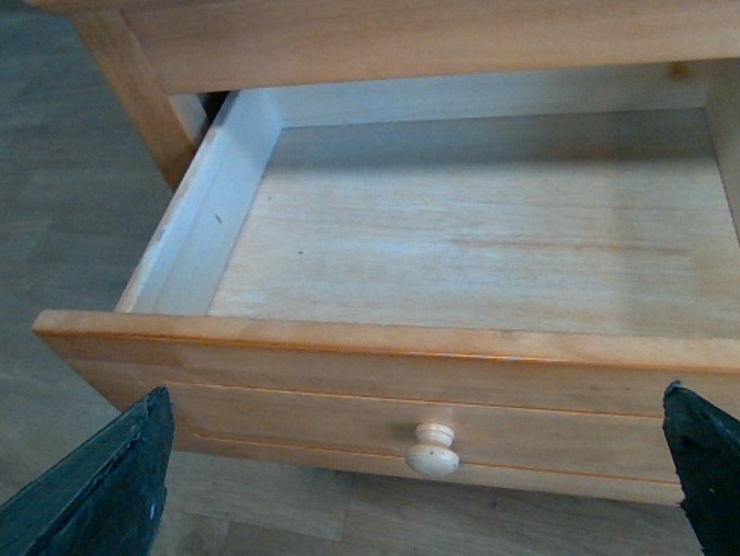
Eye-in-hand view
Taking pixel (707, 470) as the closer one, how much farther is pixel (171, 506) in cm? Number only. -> 56.2
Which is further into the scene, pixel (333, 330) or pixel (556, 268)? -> pixel (556, 268)
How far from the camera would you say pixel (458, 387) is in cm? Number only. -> 25.2
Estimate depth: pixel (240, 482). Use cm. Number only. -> 65.6
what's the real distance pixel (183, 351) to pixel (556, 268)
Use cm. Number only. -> 22.9
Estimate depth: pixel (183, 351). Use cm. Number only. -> 27.2
